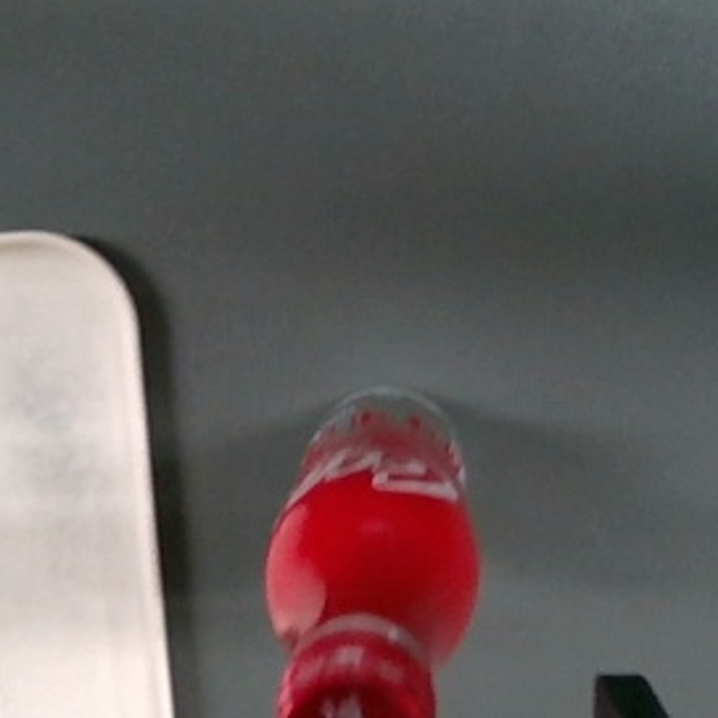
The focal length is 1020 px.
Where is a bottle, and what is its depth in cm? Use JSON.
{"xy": [373, 568], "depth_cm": 22.1}
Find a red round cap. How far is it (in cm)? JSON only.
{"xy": [355, 700], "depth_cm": 17.2}
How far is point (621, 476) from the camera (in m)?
0.341
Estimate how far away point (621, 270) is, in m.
0.330
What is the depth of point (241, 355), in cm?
33.9
